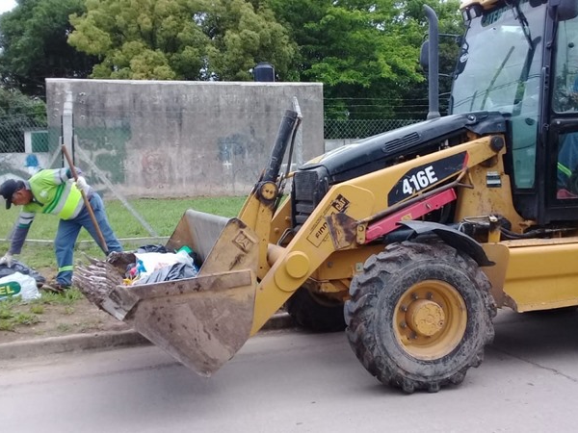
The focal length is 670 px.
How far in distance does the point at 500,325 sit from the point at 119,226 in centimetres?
705

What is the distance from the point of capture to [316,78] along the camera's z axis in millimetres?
28602

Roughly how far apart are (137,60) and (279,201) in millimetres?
24525

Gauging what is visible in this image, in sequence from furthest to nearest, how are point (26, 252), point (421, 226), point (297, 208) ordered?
point (26, 252)
point (297, 208)
point (421, 226)

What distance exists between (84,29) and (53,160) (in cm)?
2270

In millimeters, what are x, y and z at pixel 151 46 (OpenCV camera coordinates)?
(-6000, -7442, 29693)

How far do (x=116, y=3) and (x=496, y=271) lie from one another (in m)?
29.0

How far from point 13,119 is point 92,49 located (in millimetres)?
12285

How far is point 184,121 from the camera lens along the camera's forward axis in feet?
57.3

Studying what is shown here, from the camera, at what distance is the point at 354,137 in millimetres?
18293

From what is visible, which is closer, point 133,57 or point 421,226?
point 421,226

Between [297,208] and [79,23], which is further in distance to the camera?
[79,23]

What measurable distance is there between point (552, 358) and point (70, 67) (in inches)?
1478

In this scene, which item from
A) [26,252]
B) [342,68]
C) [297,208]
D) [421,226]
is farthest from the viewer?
[342,68]

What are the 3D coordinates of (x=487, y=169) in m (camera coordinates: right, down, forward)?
(1.56, -0.37, 5.22)

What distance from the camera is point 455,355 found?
14.8 feet

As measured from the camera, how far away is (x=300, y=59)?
29.5 meters

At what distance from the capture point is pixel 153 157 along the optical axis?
56.5ft

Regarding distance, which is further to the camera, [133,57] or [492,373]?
[133,57]

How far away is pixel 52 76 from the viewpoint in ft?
127

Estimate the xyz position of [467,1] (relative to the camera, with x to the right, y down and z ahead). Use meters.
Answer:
(1.62, -1.95, 6.05)

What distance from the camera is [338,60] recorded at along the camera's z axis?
2841 centimetres

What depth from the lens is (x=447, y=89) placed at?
7.37m
